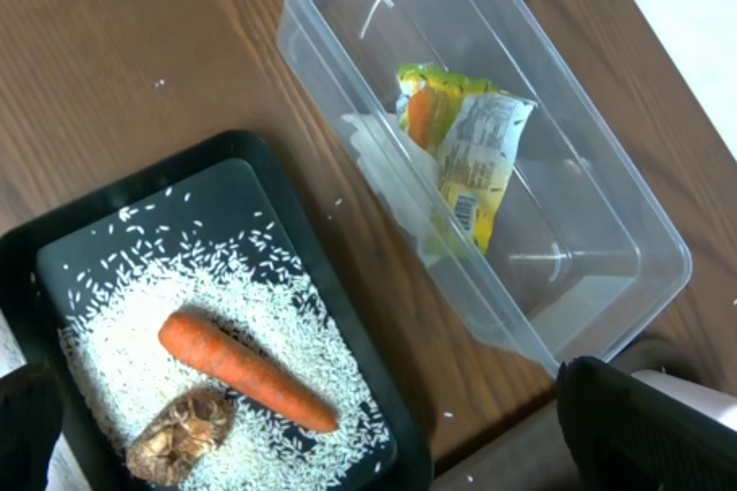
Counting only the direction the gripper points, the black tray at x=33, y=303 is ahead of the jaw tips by 8.0 in.
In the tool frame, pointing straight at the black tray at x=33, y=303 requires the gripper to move down.
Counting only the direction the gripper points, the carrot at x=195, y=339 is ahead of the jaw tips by 7.4 in.
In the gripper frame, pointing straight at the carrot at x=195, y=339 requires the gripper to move down.
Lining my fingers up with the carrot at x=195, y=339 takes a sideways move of 2.9 in to the left.
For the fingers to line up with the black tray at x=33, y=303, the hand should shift 7.0 in to the left.
